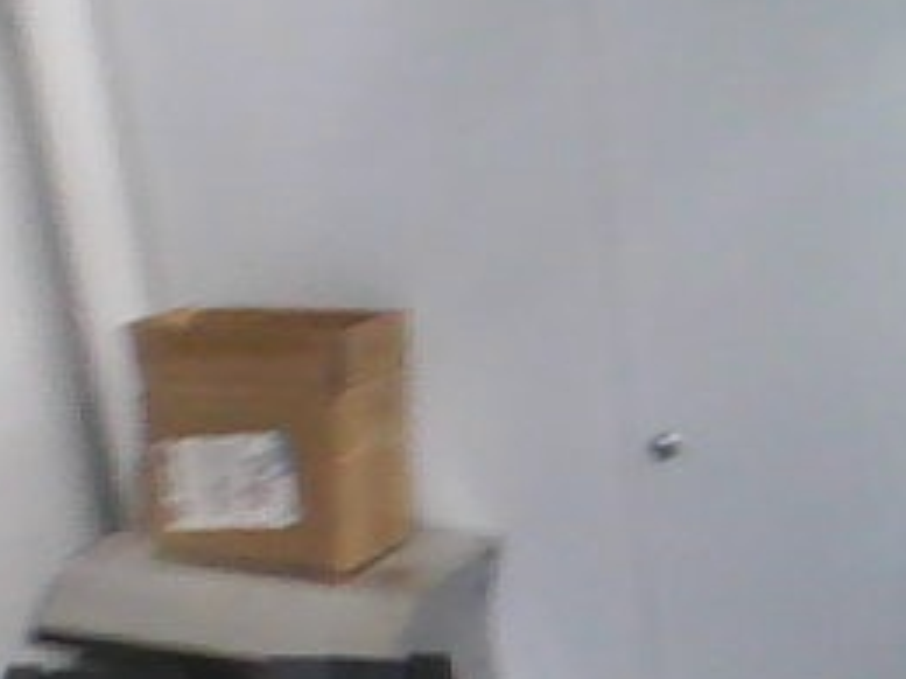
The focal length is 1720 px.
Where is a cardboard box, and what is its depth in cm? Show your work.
Location: (274, 404)
Edges: (149, 447), (408, 436)
Size in the image = sqrt((408 - 149)^2 + (447 - 436)^2) = 259 px
Physical size: about 21.9 cm
Depth = focal length * physical size / size in the image = 1720 * 21.9 / 259 = 145.4 cm
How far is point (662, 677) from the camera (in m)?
1.404
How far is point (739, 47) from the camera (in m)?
1.164
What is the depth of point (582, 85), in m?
1.245
